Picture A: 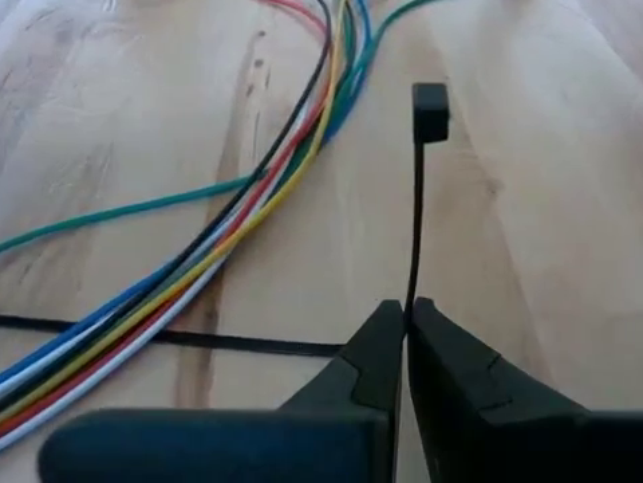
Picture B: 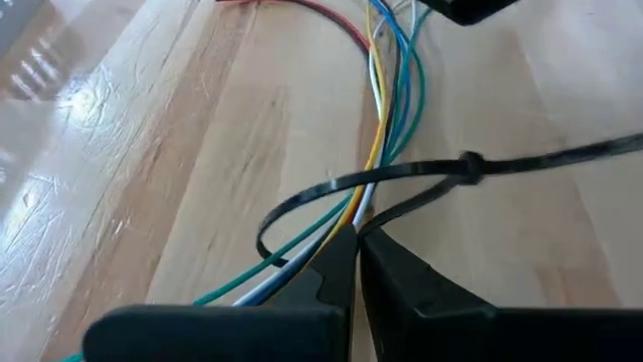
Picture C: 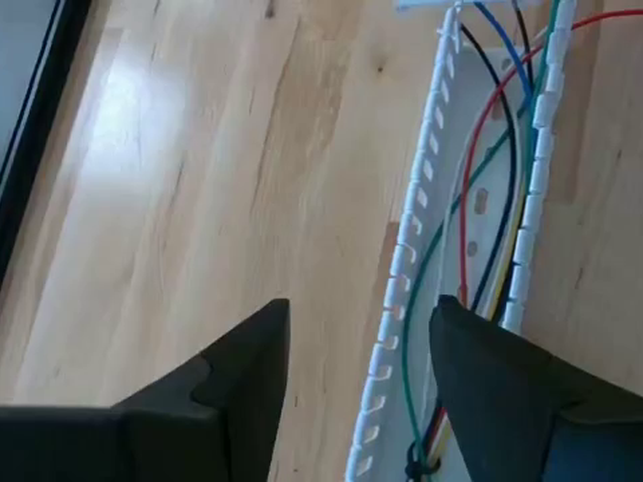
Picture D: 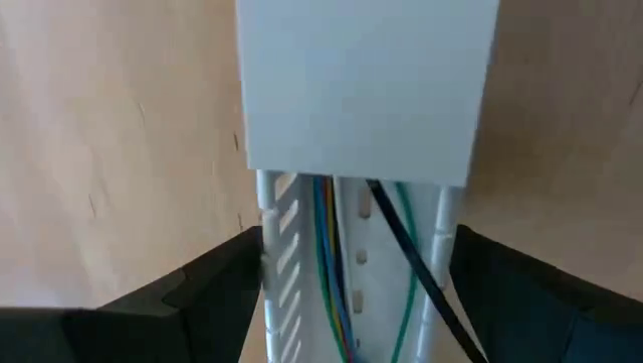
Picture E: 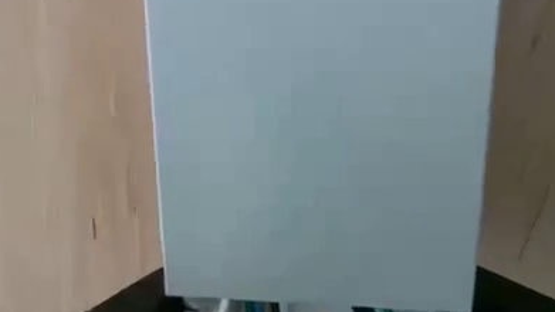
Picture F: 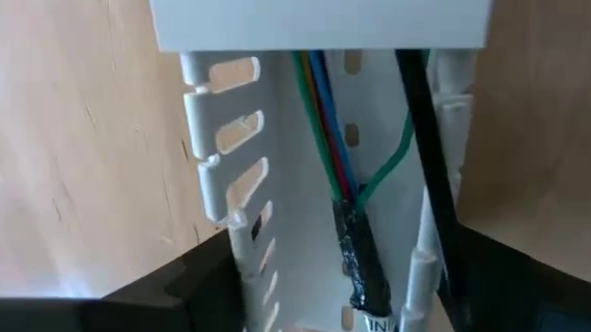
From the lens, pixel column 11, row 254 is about 199 mm away.
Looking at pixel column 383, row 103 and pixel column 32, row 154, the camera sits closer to pixel column 383, row 103.
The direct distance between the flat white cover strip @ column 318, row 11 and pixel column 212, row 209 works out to 44 mm.
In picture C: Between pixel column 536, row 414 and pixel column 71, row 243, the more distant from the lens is pixel column 71, row 243.
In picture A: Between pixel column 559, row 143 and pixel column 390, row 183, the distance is 71 mm.
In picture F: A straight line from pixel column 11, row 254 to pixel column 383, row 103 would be 228 mm long.
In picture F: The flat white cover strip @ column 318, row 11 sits 53 mm from the camera.
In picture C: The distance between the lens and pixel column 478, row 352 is 79 mm.
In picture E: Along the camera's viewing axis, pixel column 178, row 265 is 73 mm out.
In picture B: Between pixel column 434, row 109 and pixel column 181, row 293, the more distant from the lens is pixel column 434, row 109.
